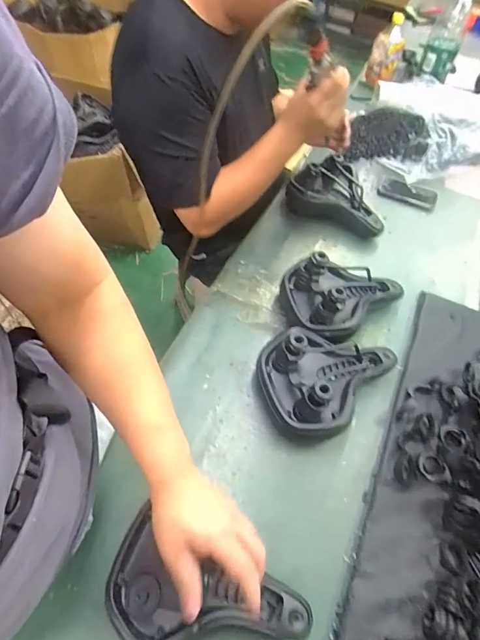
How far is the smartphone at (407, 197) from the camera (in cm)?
101.4
